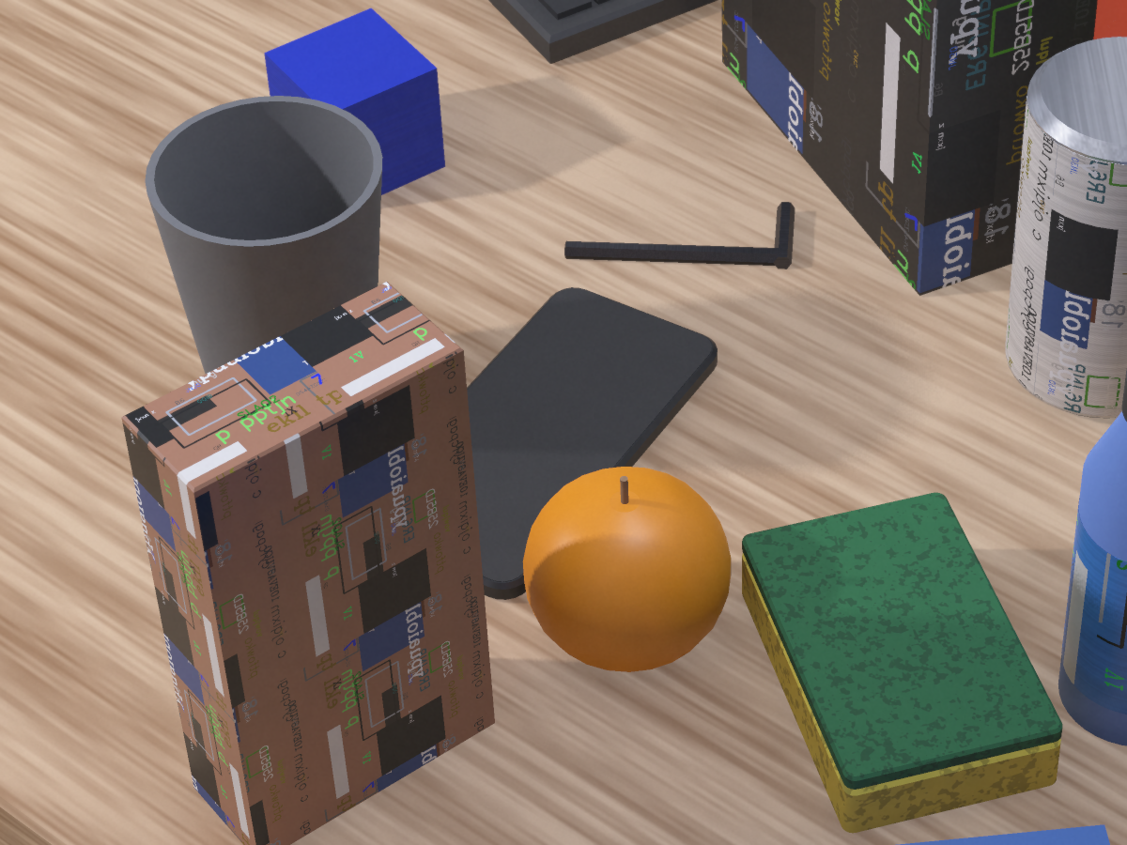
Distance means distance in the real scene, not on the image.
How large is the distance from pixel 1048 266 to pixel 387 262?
0.257m

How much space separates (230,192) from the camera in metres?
1.035

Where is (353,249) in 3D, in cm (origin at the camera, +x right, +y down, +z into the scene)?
(-6.9, -5.7, 98.6)

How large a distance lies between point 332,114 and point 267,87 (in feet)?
0.645

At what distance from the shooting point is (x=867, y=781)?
902 millimetres

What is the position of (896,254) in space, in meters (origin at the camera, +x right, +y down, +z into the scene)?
(0.123, -0.062, 1.104)

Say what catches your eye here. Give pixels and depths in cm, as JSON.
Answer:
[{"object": "sponge", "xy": [899, 662], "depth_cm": 93.3}, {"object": "box", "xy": [317, 564], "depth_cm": 85.7}]

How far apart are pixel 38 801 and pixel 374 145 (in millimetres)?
242

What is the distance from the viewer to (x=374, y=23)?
1.151m

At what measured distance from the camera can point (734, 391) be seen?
1.065 metres

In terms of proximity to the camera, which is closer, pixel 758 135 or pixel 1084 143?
pixel 1084 143

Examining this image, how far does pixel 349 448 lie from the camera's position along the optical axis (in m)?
0.838

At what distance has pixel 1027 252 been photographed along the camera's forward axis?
1016 mm

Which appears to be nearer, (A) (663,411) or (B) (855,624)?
(B) (855,624)

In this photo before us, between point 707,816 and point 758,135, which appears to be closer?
point 707,816

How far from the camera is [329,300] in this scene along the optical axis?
3.258ft

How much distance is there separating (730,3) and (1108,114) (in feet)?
0.780

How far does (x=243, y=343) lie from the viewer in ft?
3.287
